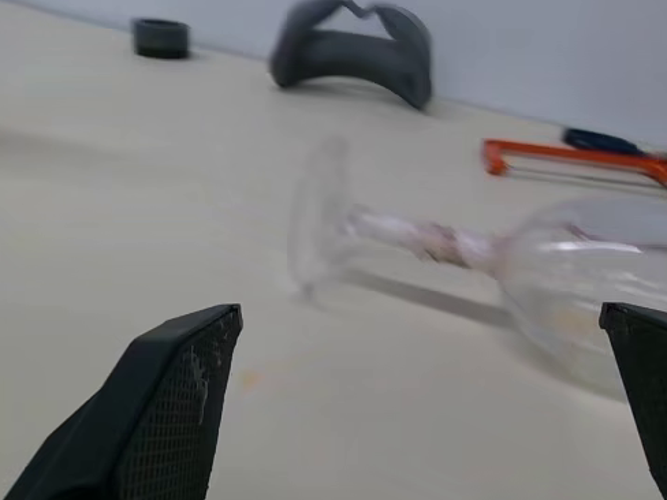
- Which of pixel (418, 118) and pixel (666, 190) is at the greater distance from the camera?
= pixel (418, 118)
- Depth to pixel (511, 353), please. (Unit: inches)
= 9.0
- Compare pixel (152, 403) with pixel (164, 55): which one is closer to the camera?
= pixel (152, 403)
